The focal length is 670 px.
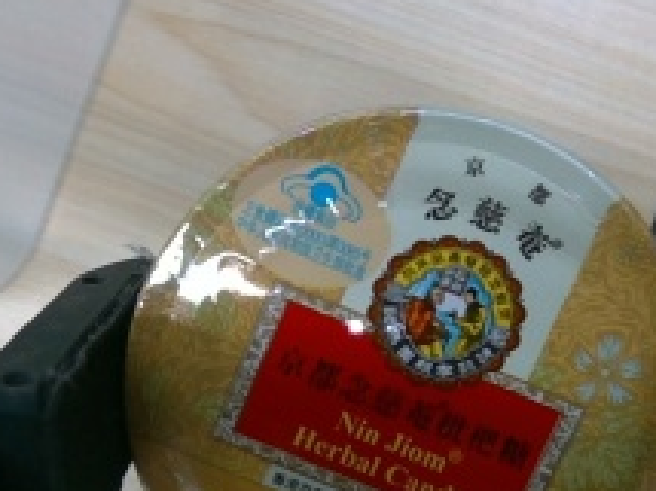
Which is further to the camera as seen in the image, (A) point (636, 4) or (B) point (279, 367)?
(A) point (636, 4)

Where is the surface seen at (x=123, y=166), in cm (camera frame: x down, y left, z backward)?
(-2.1, 5.5, -18.0)

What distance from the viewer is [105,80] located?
17.9cm

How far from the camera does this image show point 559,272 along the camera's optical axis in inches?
2.67

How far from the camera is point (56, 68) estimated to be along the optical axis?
7.05 inches

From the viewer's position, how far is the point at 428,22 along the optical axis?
0.18 m

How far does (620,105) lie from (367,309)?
0.14m

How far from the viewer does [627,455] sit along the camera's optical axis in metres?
0.07

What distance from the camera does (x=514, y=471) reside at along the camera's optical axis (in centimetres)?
6.8

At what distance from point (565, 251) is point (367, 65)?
0.12 metres

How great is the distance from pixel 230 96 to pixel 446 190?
4.84 inches

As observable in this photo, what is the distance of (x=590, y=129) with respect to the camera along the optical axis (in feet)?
0.59

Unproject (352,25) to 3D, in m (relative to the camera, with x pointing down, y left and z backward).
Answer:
(-0.059, -0.007, -0.179)

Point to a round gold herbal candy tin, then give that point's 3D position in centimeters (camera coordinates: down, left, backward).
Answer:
(410, 349), at (1.1, -0.9, -6.8)

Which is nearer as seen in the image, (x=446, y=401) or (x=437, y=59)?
(x=446, y=401)

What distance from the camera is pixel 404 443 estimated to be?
6.9cm

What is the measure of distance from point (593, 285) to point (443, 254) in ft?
0.05
